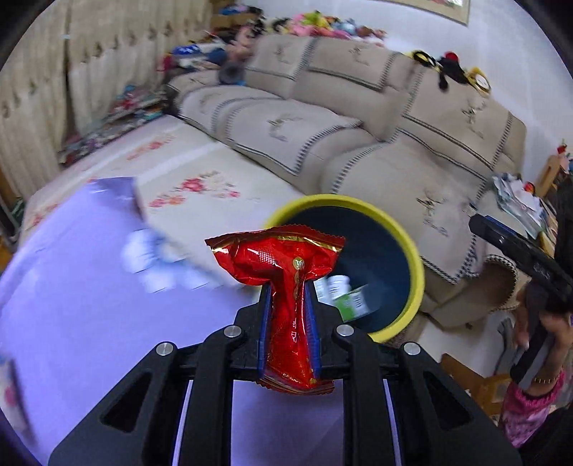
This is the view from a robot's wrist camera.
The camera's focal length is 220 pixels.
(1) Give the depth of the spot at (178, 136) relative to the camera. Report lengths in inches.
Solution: 56
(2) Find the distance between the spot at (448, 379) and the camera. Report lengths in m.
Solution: 0.04
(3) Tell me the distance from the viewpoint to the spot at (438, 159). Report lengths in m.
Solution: 0.85
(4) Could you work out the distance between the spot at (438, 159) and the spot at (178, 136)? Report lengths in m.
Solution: 1.72
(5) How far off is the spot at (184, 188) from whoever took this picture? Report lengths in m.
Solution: 1.04
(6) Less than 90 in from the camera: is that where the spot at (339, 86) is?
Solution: Yes.
